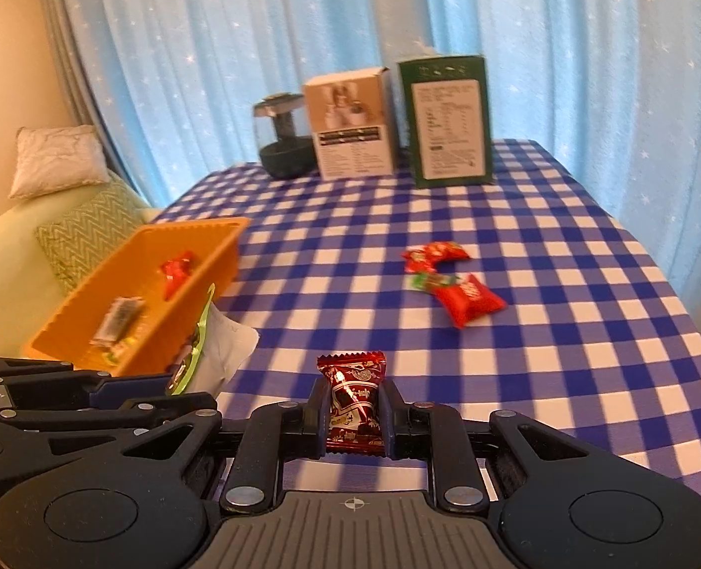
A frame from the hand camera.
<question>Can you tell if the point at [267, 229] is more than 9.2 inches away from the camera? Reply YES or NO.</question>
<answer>YES.</answer>
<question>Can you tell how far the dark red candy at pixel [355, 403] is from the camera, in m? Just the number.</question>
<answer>0.133</answer>
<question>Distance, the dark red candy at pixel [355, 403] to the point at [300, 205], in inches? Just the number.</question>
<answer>19.6</answer>
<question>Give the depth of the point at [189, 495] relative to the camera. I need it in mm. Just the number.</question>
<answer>53</answer>
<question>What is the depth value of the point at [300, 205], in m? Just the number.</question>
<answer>0.593</answer>
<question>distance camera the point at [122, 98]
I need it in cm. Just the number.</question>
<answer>114.7</answer>
